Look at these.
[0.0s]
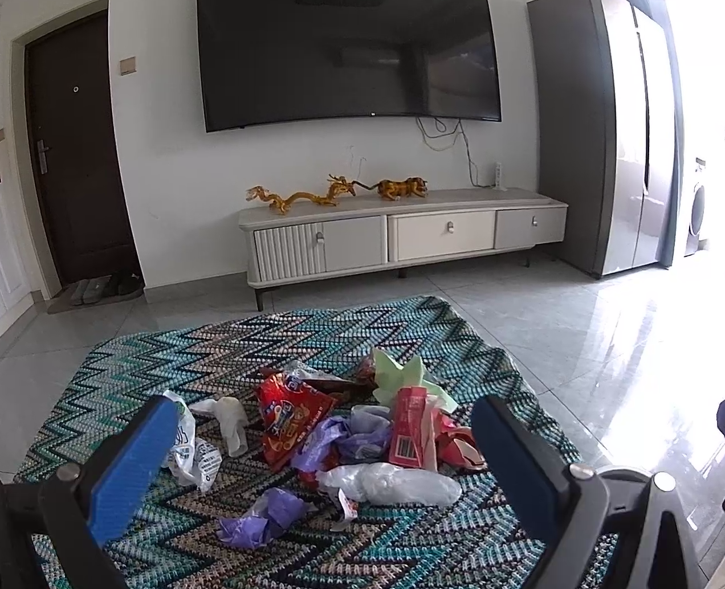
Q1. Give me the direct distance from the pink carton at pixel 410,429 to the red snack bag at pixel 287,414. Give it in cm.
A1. 11 centimetres

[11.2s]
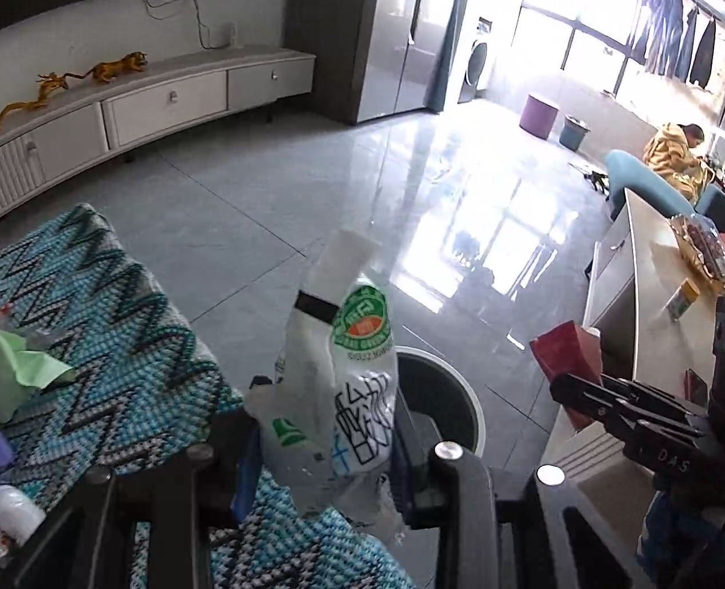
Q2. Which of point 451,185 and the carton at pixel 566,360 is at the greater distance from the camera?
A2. point 451,185

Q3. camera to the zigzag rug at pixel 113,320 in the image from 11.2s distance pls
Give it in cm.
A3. 23 centimetres

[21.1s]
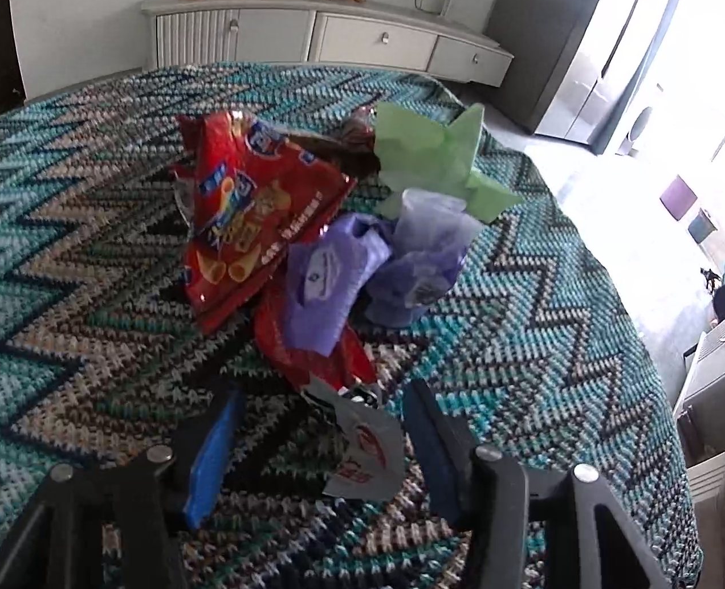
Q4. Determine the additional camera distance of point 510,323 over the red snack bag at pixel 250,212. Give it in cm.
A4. 4 centimetres

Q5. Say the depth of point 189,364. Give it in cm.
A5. 12 centimetres

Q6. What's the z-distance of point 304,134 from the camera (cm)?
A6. 17 centimetres

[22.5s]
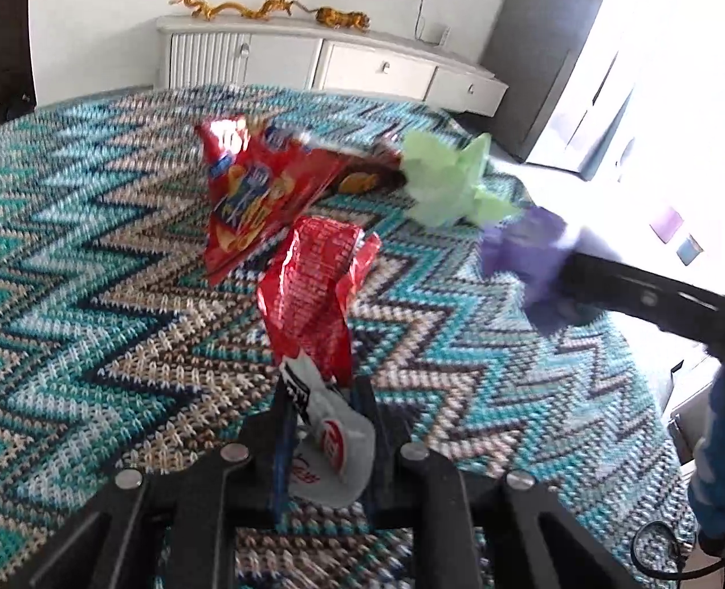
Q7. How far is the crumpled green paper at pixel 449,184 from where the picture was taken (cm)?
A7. 23 centimetres

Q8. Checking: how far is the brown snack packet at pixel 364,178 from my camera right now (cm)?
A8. 24 centimetres

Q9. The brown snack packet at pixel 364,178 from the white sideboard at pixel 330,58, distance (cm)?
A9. 130 centimetres

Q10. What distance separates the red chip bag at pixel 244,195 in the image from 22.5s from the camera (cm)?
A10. 16 centimetres

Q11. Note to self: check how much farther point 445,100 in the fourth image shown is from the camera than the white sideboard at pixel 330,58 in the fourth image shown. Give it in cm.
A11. 43 centimetres

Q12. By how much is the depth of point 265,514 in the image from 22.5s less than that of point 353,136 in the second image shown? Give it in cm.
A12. 166 centimetres

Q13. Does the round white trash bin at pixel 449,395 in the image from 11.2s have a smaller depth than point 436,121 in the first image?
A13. yes

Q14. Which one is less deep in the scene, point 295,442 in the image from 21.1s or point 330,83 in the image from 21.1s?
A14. point 295,442 in the image from 21.1s

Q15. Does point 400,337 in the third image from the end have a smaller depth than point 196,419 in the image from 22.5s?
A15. no

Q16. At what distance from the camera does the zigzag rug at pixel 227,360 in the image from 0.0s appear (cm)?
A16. 42 centimetres

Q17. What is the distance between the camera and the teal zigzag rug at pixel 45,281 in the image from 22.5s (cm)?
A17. 13 centimetres

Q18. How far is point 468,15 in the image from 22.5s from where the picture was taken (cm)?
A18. 149 centimetres

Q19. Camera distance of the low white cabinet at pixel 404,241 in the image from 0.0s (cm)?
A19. 161 centimetres

